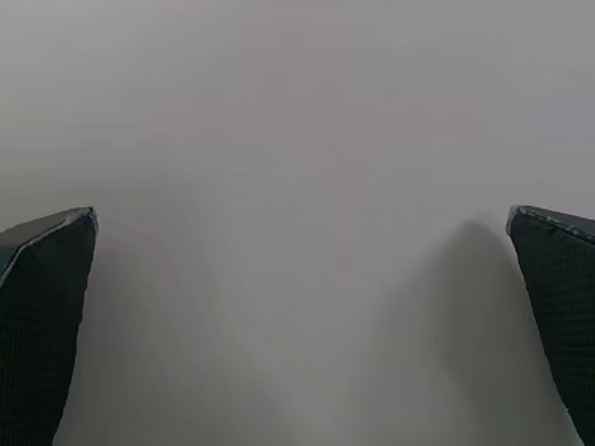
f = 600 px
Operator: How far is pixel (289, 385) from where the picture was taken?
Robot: 9.6 centimeters
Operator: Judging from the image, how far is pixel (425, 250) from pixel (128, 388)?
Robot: 5.6 centimeters
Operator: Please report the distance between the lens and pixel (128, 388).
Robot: 9.2 centimeters
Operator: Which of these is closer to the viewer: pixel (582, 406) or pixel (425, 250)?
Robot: pixel (582, 406)
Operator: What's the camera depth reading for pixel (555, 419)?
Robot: 9.7 centimeters
